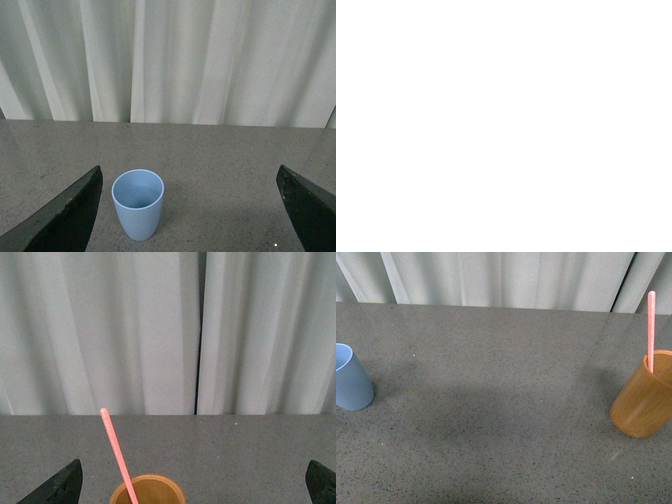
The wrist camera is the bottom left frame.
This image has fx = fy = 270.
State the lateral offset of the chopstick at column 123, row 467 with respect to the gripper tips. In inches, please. Around 2.2 inches to the left.
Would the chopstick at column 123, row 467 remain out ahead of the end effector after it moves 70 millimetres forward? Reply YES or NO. YES.
